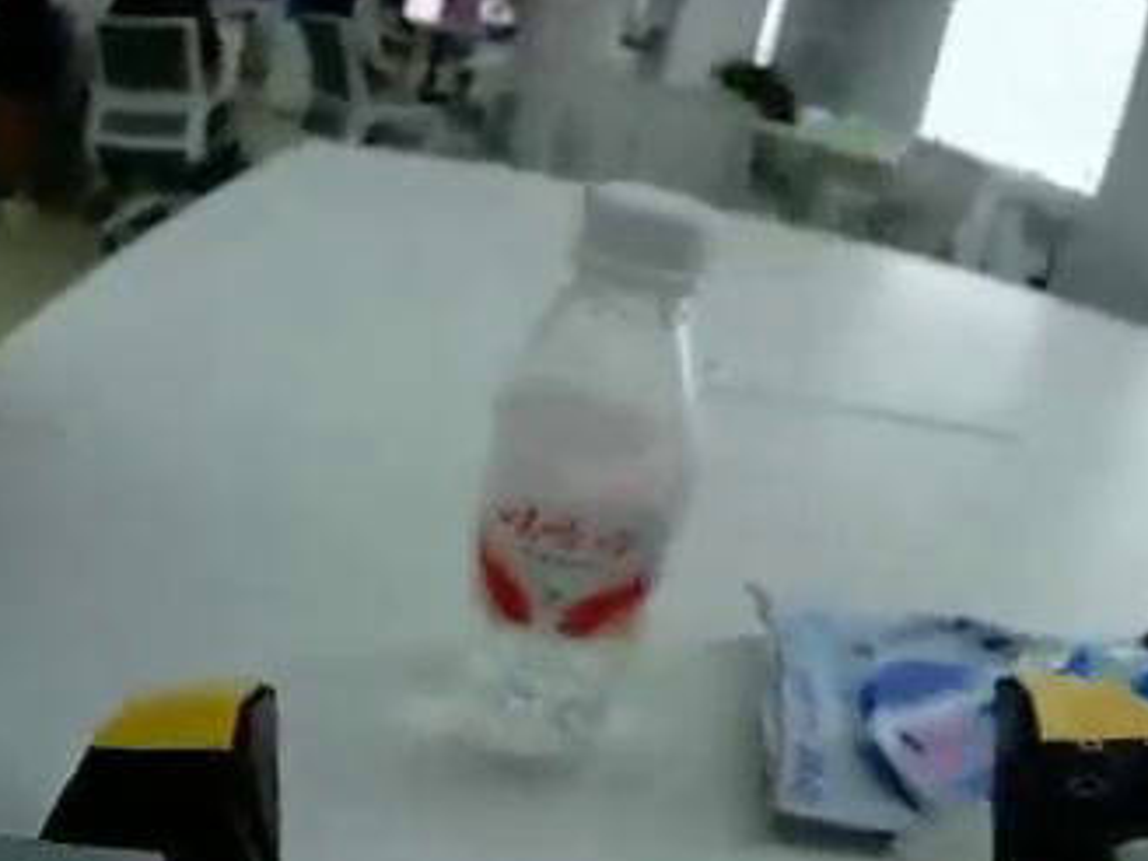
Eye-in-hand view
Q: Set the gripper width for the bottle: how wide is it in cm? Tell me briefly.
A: Somewhere near 4.9 cm.
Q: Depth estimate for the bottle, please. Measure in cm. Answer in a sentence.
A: It's 17.1 cm away.
